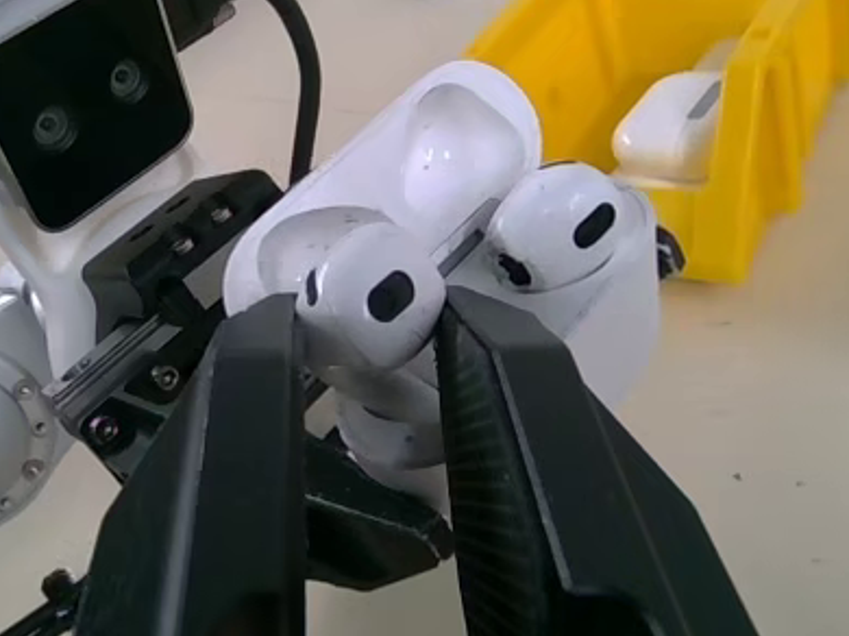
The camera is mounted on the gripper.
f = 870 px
**Question:** Point to an earbud.
**Answer:** 375,288

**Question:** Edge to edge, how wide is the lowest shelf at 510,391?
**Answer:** This photo doesn't show any lowest shelf.

